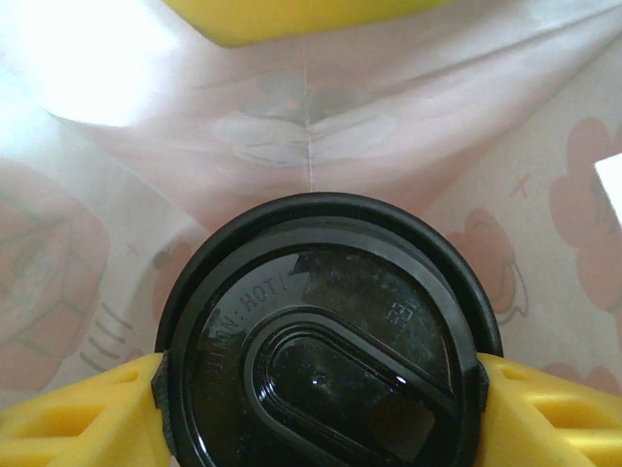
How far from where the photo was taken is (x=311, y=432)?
3.36 inches

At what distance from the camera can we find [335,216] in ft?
0.321

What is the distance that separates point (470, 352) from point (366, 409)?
26 millimetres

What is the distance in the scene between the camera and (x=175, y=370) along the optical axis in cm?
8.9

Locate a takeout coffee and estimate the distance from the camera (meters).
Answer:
(328, 312), 0.088 meters

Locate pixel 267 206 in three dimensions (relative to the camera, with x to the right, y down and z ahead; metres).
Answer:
(-0.011, -0.007, 0.097)

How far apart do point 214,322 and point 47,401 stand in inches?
1.32

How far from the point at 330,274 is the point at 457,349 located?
0.032m

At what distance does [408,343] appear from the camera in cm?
8.7

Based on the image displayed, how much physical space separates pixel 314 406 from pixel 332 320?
0.78 inches

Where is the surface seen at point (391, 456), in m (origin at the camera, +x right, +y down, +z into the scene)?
(0.017, 0.048, 0.084)

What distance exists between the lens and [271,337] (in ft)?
0.287

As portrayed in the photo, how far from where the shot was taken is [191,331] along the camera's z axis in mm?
89

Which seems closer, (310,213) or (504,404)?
(504,404)

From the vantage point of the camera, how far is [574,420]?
0.070 meters

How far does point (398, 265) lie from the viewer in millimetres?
86

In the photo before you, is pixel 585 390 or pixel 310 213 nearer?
pixel 585 390
